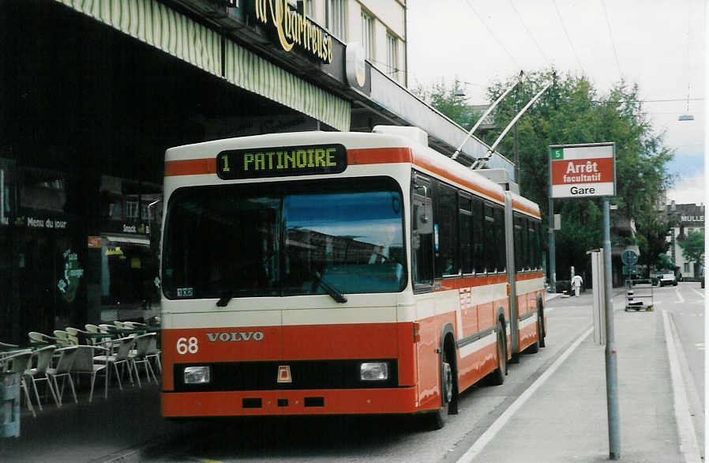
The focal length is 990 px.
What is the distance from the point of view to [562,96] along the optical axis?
6750cm

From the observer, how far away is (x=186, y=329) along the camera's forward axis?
29.5 feet

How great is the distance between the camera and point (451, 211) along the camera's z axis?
1119 centimetres

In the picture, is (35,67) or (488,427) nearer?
(488,427)

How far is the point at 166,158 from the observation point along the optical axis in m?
9.45

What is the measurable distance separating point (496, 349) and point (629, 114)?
55.6 meters

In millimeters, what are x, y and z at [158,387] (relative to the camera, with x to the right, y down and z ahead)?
(-2902, 2307, 14609)

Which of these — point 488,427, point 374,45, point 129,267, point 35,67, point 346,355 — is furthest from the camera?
point 374,45

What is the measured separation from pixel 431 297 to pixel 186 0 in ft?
14.4

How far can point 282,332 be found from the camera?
883 cm

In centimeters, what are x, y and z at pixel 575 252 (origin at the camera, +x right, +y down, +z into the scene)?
(1510, 143, 6731)

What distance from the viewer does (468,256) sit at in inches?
480

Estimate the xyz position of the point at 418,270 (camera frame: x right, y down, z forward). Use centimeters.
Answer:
(58, 36, 905)

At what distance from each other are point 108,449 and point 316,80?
831 cm

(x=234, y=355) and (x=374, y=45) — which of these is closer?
(x=234, y=355)

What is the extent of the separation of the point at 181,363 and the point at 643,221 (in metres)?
61.9

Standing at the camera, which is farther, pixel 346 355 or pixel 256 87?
pixel 256 87

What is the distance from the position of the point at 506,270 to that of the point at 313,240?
7.31 metres

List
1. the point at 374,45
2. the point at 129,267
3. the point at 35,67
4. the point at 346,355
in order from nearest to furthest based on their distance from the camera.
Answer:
the point at 346,355
the point at 35,67
the point at 129,267
the point at 374,45

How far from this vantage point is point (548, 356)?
62.0 ft

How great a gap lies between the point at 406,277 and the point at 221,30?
5.12 m

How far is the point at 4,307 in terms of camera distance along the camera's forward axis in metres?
14.5

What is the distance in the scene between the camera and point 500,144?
67.2 meters
